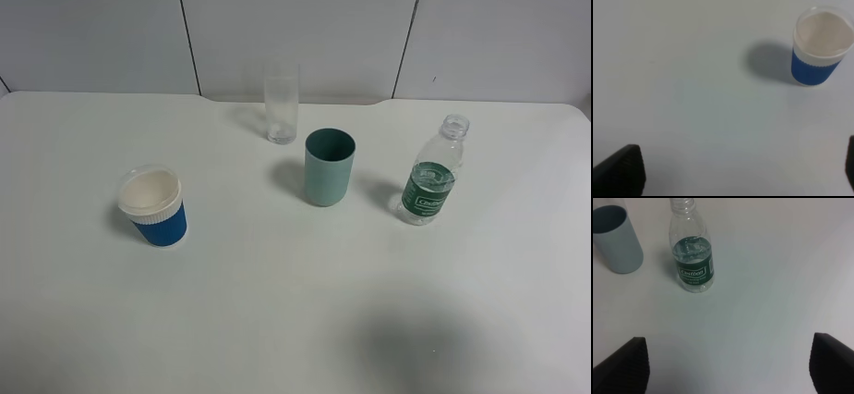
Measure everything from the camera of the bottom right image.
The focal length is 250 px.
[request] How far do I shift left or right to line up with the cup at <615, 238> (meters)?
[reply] 0.160 to the left
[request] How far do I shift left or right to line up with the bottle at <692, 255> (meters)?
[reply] 0.040 to the left
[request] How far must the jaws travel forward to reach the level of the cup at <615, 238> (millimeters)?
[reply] 295
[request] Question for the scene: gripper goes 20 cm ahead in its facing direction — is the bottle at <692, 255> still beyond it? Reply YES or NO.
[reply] YES.
